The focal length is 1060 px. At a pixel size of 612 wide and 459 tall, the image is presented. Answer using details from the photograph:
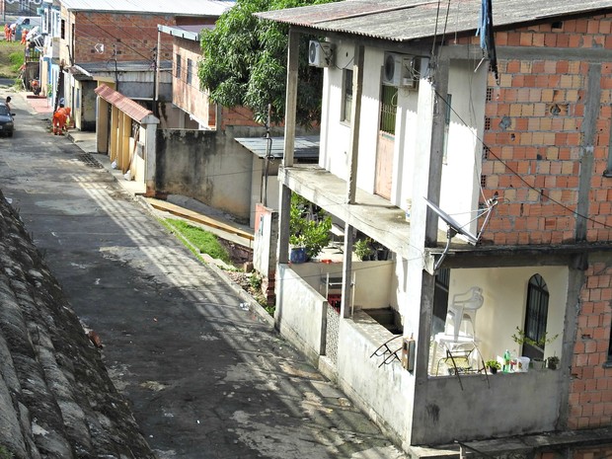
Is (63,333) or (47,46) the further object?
(47,46)

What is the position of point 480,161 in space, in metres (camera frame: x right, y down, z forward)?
(2.07, -0.81, 12.61)

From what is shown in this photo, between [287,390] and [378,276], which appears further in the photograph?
[378,276]

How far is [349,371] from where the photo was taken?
15242mm

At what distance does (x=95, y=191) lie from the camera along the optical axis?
2978cm

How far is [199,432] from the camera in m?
13.6

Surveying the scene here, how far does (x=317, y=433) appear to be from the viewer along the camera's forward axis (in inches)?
545

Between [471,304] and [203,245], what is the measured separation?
10.4m

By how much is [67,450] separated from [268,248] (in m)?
15.6

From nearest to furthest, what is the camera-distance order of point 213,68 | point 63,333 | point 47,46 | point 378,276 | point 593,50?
point 63,333
point 593,50
point 378,276
point 213,68
point 47,46

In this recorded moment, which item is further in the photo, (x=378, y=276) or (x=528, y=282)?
(x=378, y=276)

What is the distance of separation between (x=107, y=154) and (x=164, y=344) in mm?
19941

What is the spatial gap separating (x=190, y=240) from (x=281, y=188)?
6.64 meters

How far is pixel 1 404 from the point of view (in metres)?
4.62

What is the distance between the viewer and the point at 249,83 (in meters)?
25.4

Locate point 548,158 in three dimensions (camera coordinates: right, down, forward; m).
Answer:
(2.93, -0.86, 12.86)

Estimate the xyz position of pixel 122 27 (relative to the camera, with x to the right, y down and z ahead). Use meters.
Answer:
(-7.26, -8.02, 42.12)

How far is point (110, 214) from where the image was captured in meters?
26.7

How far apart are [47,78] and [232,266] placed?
32.9m

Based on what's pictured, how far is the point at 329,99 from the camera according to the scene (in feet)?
59.8

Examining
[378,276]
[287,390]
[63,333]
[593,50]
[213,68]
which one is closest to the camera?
[63,333]

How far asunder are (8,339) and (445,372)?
30.2 feet

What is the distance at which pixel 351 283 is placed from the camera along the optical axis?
52.3 ft
